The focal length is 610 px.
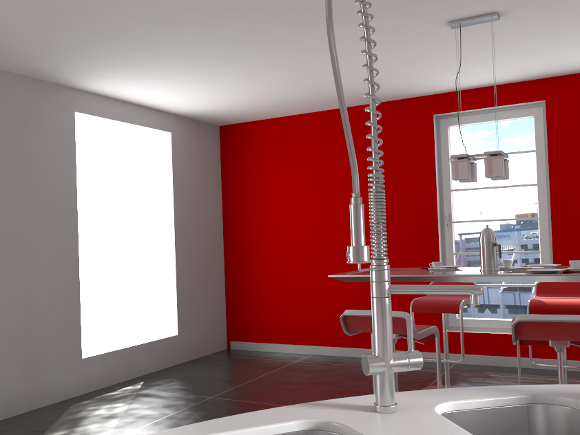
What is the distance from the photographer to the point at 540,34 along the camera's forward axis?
4.29 m

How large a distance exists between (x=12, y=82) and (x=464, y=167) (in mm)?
3392

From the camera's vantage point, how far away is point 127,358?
5.59 metres

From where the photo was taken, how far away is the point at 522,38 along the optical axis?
4.38 meters

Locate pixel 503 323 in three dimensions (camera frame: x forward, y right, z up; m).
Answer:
(5.76, 2.00, -0.99)

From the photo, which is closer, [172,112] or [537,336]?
[537,336]

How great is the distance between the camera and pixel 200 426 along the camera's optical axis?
1.19 m

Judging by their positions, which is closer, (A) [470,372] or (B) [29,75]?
(B) [29,75]

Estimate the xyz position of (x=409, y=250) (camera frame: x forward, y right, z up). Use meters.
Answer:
(6.08, 1.18, -0.32)

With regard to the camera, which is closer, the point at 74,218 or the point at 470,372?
the point at 74,218

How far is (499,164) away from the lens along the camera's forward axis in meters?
3.71

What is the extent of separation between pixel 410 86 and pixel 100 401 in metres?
3.82

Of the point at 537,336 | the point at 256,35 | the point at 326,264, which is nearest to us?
the point at 537,336

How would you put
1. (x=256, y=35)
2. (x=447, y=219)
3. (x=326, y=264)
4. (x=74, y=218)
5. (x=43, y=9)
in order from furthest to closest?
1. (x=326, y=264)
2. (x=447, y=219)
3. (x=74, y=218)
4. (x=256, y=35)
5. (x=43, y=9)

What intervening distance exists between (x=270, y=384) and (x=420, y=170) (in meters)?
2.52

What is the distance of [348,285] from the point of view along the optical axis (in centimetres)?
636

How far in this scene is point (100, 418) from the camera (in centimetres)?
437

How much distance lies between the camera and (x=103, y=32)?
3.88 metres

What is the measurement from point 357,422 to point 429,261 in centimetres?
496

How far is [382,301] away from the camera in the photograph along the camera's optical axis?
1248 millimetres

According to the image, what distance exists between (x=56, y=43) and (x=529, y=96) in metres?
4.02

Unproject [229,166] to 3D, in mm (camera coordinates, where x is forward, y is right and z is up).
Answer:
(7070, -698, 594)

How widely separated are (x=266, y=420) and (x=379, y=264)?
1.27 ft
